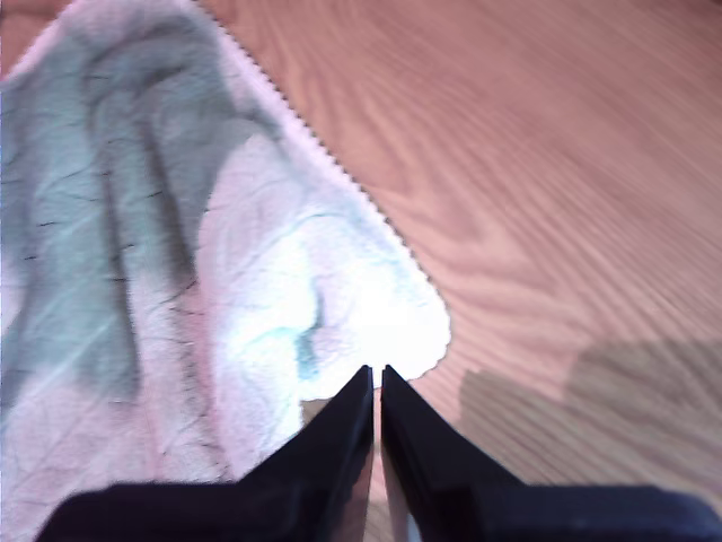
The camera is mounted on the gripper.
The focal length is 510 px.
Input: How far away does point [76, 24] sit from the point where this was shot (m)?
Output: Approximately 0.272 m
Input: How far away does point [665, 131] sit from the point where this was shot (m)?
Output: Approximately 0.203 m
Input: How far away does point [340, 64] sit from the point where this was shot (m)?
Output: Approximately 0.237 m
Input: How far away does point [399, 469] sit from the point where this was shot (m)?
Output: Approximately 0.096 m
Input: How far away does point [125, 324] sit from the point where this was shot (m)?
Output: Approximately 0.222 m
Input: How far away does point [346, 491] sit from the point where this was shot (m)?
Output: Approximately 0.085 m
